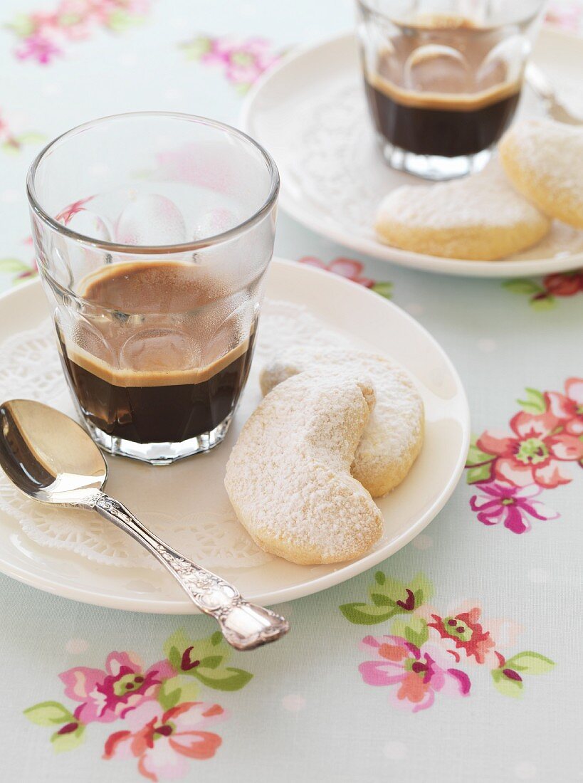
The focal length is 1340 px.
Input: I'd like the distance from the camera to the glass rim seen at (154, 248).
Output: Approximately 13.3 inches
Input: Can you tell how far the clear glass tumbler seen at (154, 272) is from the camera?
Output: Approximately 14.5 inches
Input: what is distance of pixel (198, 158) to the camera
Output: Approximately 16.0 inches
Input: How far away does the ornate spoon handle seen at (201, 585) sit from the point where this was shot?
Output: Approximately 13.3 inches
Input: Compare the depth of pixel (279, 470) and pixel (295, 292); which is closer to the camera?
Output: Pixel (279, 470)
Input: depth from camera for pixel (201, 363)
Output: Approximately 14.9 inches
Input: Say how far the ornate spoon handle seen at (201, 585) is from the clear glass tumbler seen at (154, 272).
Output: Approximately 3.5 inches
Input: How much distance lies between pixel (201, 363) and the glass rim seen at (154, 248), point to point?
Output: Approximately 1.9 inches
